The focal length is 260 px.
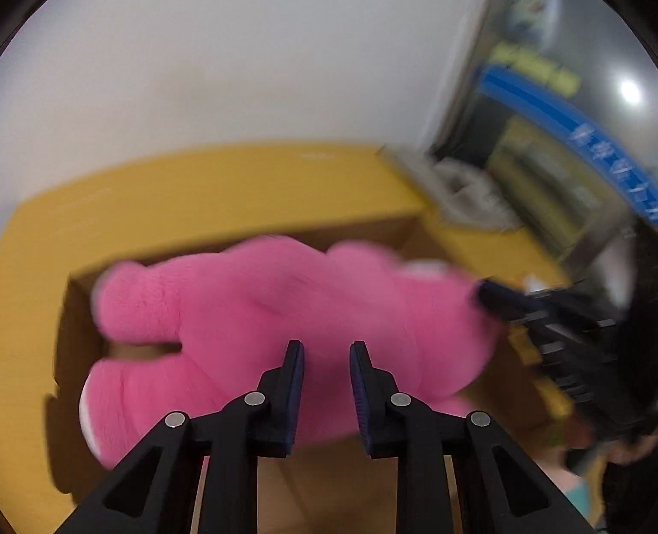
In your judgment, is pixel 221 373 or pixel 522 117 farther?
pixel 522 117

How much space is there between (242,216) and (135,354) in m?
0.281

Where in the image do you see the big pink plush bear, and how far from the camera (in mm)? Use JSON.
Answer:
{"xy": [286, 310], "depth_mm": 130}

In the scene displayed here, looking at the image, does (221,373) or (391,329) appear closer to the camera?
(221,373)

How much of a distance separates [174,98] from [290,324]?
608 millimetres

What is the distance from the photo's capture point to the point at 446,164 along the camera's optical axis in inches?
26.47

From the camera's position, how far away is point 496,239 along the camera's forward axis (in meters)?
0.583

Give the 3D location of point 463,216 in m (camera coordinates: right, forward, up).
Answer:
(0.313, 0.550, 0.121)

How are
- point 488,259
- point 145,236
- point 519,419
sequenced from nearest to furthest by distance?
point 519,419
point 145,236
point 488,259

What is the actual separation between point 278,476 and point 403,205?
54.4cm

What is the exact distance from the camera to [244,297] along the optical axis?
12.8 cm

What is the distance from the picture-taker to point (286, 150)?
634 mm

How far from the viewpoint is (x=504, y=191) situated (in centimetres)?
71.3

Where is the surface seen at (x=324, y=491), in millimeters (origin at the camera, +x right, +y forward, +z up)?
(-3, 181, -210)

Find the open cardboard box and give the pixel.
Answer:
(71, 327)

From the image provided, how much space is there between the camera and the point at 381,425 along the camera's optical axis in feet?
0.221

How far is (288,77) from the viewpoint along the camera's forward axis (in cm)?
51.2

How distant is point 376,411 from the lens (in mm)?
71

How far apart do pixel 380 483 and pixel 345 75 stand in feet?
2.653
